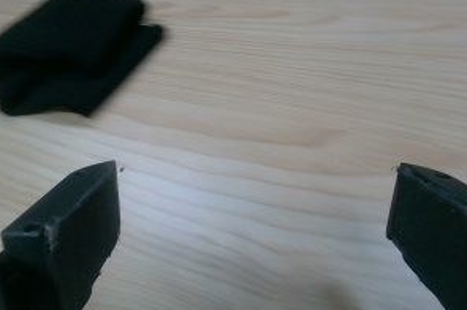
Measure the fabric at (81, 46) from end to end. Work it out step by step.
Actual span ≈ 10.5 cm
Edges: (0, 108), (142, 1)
Apparent span = √((142 - 0)² + (108 - 1)²) = 178 px
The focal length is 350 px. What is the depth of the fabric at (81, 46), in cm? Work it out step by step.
Distance from the camera = focal length · actual span / apparent span = 350 · 10.5 / 178 = 20.6 cm
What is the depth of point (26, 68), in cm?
19.7
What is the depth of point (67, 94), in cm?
19.0
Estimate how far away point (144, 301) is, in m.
0.127
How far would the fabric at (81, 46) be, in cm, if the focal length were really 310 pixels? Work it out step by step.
Distance from the camera = focal length · actual span / apparent span = 310 · 10.5 / 178 = 18.3 cm
